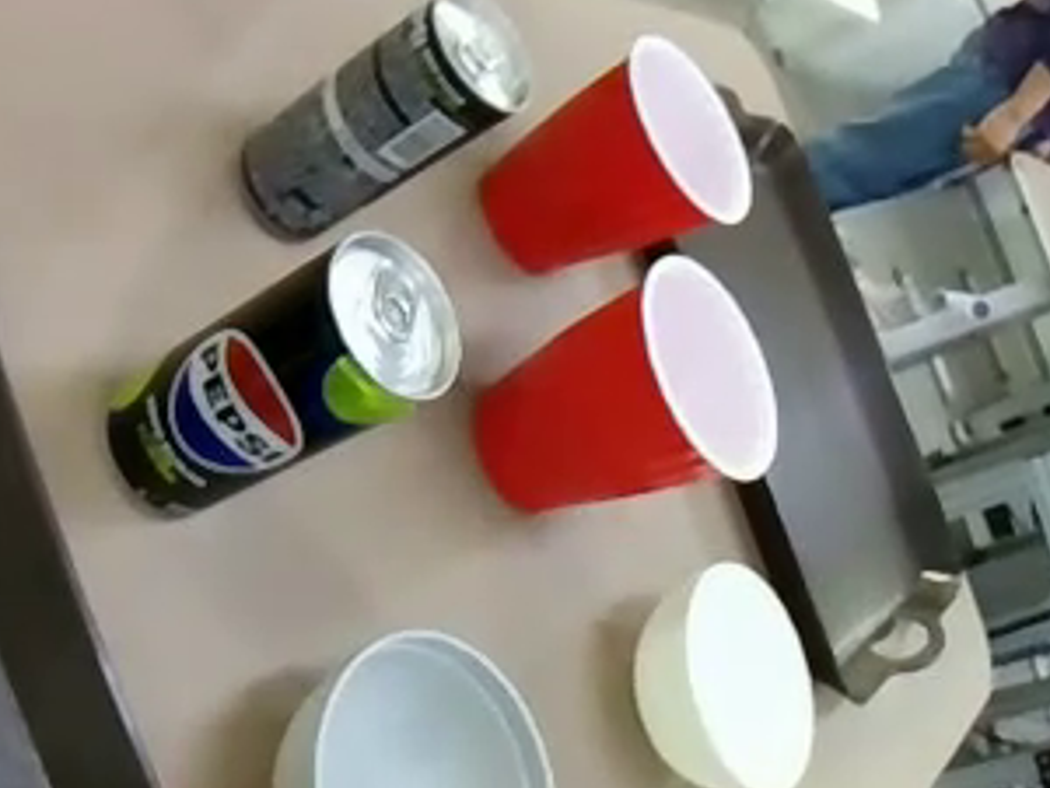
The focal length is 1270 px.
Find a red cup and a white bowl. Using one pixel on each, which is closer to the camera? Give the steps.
Red cup: at (642, 162), depth ≈ 56.4 cm
White bowl: at (407, 775), depth ≈ 45.3 cm
Comparison: 45.3 < 56.4
Closer to the camera: white bowl
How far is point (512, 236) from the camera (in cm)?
62.6
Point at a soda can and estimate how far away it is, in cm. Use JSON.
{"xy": [439, 78], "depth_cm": 43.6}
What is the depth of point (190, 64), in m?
0.484
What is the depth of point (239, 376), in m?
0.357
